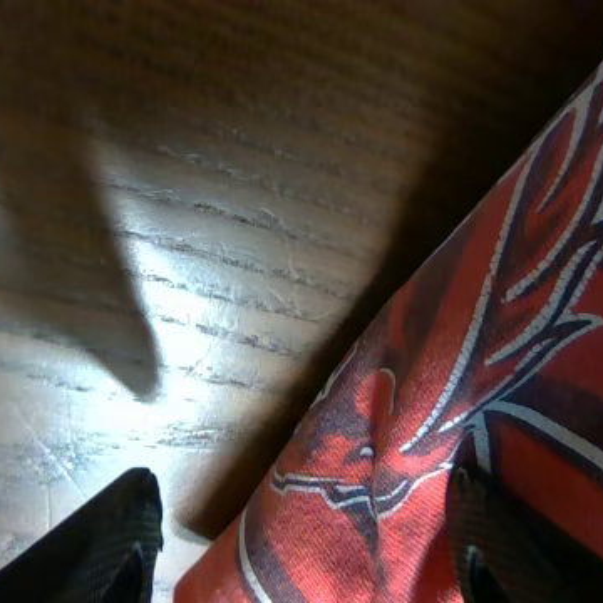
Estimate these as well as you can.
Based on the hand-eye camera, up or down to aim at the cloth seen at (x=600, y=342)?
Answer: up
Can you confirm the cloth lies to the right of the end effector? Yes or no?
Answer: yes
